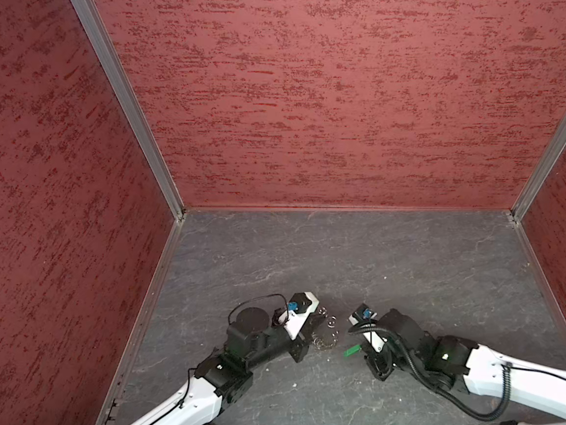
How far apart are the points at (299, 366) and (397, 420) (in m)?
0.259
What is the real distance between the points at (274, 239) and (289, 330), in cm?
50.3
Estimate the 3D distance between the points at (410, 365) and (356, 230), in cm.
64.1
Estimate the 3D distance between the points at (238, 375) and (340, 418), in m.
0.322
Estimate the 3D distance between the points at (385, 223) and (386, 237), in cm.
6.4
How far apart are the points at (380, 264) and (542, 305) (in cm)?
47.6
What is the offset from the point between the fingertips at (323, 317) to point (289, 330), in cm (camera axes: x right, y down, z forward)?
-6.4, 0.9, -8.2
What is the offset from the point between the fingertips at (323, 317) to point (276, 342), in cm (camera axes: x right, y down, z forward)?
-8.6, 2.7, -10.3
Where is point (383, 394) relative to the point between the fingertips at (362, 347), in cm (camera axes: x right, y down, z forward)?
5.3, 12.5, 4.1
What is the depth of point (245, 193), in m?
1.221
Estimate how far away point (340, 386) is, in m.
0.860
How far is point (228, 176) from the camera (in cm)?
116.7
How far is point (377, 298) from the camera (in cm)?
102.4
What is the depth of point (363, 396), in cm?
85.2
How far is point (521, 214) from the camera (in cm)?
126.5
